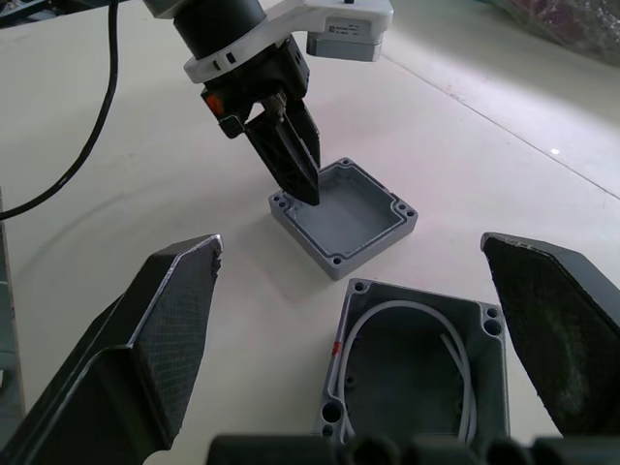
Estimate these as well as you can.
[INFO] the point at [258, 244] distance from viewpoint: 25.7 centimeters
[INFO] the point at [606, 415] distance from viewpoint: 6.0 centimeters
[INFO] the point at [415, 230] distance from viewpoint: 25.6 centimeters
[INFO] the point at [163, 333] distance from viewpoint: 6.8 centimeters
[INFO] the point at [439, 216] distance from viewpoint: 26.3 centimeters
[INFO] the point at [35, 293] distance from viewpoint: 24.2 centimeters
